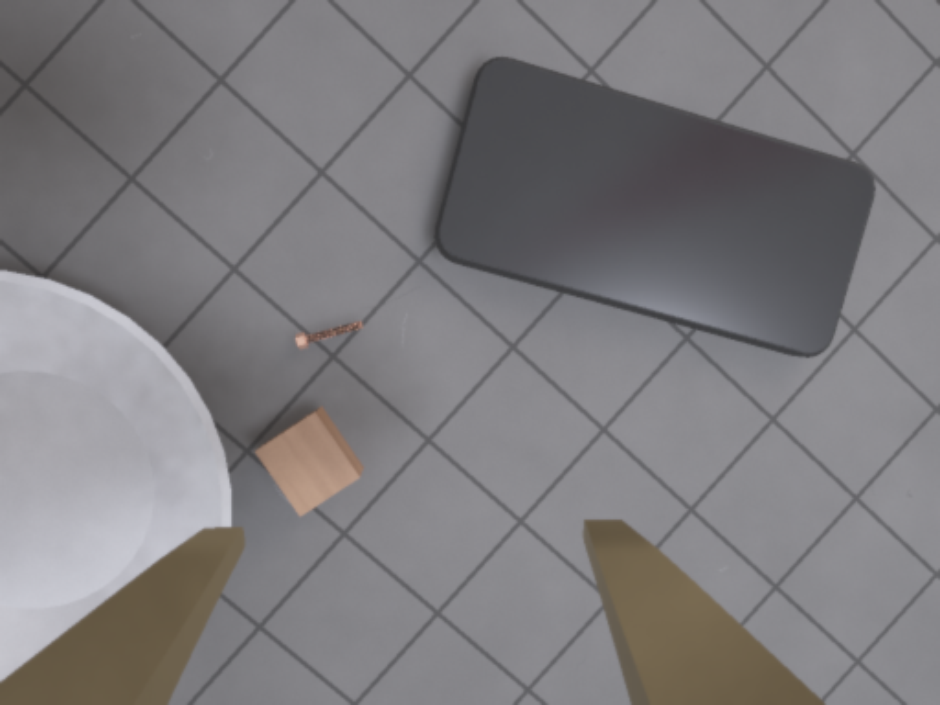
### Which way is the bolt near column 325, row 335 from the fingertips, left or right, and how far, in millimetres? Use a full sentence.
Seen from the wrist camera, the bolt near column 325, row 335 is offset from the fingertips by 36 millimetres to the left.

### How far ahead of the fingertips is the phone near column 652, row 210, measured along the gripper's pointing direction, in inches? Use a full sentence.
The forward distance from the fingertips along the approach axis to the phone near column 652, row 210 is 4.3 inches.

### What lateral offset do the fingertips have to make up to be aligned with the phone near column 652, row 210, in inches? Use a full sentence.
The lateral offset of the phone near column 652, row 210 from the gripper fingertips is 2.9 inches to the right.

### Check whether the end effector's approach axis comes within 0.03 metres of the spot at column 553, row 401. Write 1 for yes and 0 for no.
0

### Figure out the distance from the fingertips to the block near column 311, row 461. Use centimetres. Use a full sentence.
The distance separating the block near column 311, row 461 from the fingertips is 9.2 centimetres.

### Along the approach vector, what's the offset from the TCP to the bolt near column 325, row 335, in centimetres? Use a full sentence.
Along the tool axis, the bolt near column 325, row 335 sits beyond the tool tip by 9.9 centimetres.

